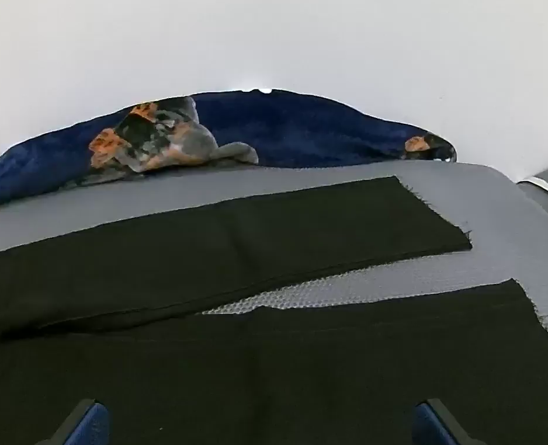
From where this photo was taken, how far away is the spot at pixel (228,150)?
a: 18.6 cm
b: 101.0 cm
c: 57.5 cm
d: 32.7 cm
Answer:
c
What distance is the spot at pixel (323,42) from the camera at?
a: 59.0 cm
b: 86.7 cm
Answer:
a
What's the camera's distance to the spot at pixel (458,169)?
a: 61.2 cm
b: 29.6 cm
c: 14.3 cm
d: 6.9 cm
Answer:
a
How far is the spot at pixel (271,260) from where the picture was taken?
a: 69.8 cm
b: 37.5 cm
c: 129.8 cm
Answer:
b
Tell me if the spot at pixel (119,183) is beyond 26 cm from the camera.
a: Yes
b: No
Answer:
a
As seen in the photo, which lies farther from the camera: the spot at pixel (180,400) or the spot at pixel (306,31)?
a: the spot at pixel (306,31)
b: the spot at pixel (180,400)
Answer:
a
